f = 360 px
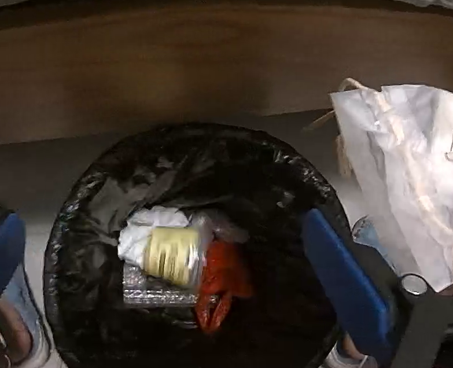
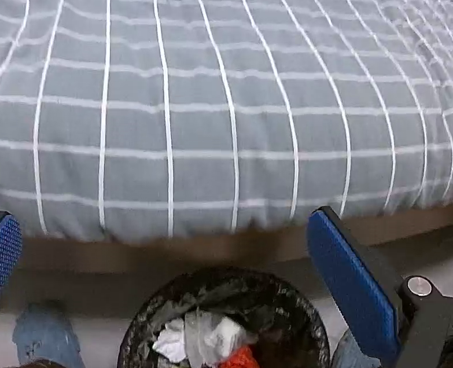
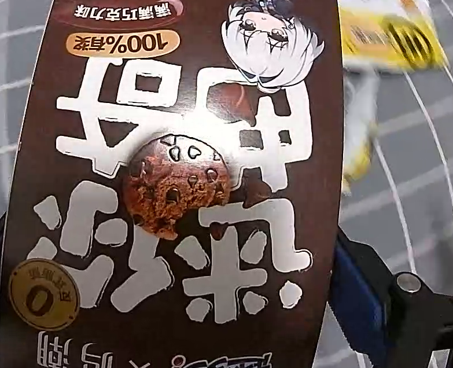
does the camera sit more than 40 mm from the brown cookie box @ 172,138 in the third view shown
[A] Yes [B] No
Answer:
A
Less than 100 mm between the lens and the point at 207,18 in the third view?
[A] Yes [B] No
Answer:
A
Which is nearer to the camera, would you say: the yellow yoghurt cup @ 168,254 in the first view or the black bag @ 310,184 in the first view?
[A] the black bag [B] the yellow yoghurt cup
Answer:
A
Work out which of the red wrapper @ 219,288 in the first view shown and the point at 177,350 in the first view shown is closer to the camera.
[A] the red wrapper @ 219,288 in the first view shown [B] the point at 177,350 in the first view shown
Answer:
B
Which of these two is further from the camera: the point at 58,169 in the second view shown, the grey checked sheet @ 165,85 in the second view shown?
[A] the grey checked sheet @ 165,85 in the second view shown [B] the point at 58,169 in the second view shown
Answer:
A
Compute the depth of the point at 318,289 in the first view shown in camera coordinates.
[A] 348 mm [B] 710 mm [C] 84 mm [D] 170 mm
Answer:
A
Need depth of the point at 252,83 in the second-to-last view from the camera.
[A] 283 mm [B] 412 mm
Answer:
A
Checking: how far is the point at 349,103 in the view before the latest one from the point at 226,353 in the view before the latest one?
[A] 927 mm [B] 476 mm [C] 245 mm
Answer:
B
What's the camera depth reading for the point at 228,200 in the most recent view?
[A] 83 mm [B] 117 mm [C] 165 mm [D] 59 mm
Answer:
A
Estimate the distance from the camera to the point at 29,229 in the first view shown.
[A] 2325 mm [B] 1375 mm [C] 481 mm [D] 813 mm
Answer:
C
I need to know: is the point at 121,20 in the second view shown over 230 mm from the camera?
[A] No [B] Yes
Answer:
B
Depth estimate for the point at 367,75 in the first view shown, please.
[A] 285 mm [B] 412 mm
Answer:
A
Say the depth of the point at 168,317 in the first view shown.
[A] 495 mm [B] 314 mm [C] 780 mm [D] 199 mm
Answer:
A
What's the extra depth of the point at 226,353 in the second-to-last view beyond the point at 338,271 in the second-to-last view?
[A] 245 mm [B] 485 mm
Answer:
B
